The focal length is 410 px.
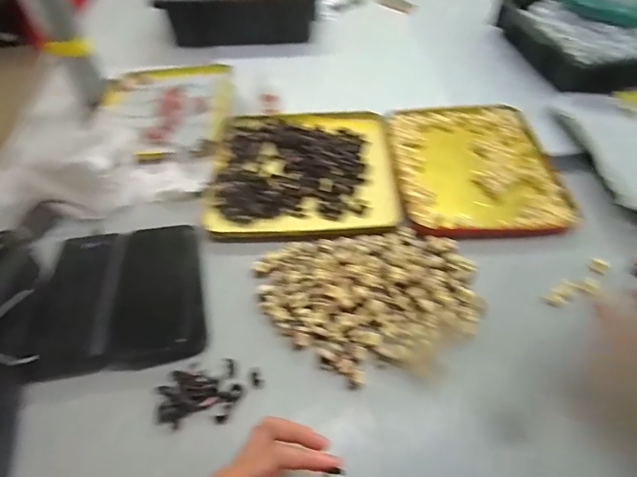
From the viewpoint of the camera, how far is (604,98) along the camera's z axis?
63.2 cm

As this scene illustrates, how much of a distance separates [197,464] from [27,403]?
166 mm

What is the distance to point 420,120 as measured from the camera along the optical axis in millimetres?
623

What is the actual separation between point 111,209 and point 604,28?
826 mm

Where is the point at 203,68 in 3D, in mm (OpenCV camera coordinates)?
(-211, -313, 763)

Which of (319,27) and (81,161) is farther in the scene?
(319,27)

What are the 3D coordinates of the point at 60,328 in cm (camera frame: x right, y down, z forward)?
(-25.2, 8.8, 40.5)

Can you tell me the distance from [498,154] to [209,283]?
0.421 metres

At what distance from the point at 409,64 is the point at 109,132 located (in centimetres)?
58.8

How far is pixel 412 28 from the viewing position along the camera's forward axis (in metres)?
0.887

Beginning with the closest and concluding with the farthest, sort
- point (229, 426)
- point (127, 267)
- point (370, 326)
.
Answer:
point (229, 426)
point (370, 326)
point (127, 267)

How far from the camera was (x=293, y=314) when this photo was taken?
16.34 inches

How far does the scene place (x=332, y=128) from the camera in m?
0.623

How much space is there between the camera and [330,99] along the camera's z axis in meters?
0.792

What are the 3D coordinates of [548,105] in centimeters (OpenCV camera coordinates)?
(36.3, -21.0, 65.6)

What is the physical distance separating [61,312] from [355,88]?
634 millimetres

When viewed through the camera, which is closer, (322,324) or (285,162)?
(322,324)

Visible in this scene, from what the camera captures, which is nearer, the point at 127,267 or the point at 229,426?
the point at 229,426

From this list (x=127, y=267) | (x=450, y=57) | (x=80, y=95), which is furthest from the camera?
(x=450, y=57)

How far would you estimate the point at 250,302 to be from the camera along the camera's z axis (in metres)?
0.438

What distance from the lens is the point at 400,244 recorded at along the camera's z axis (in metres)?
0.467

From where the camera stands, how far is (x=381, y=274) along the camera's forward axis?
1.438ft

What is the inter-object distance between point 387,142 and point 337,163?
0.291 ft
